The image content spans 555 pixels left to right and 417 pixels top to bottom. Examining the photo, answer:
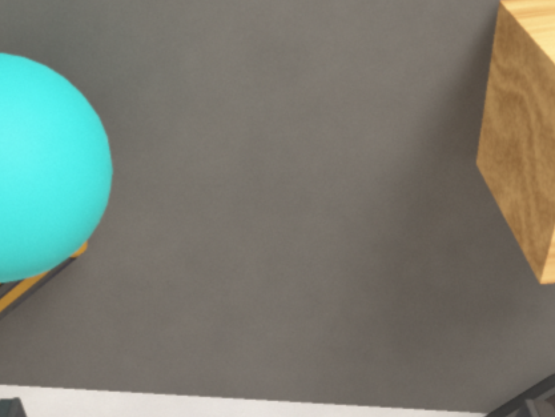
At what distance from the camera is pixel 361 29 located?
6.58 inches

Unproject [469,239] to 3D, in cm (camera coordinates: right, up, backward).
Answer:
(6.4, -1.0, -21.7)

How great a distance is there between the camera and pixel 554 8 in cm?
15.8

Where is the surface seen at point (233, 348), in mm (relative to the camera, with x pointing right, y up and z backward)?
(-18, -56, -247)

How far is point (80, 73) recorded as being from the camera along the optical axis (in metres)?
0.168

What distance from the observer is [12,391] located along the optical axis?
0.259 meters

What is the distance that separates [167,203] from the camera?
19.9 centimetres

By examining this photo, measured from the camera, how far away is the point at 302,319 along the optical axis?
23.8cm

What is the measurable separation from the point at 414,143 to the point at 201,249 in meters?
0.078

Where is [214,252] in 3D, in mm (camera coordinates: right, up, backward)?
(-22, -15, -214)

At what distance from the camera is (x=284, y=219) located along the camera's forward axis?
0.677 feet

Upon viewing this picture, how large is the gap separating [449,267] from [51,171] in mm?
146

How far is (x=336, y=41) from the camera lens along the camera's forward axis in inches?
6.64

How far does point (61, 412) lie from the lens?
270 millimetres
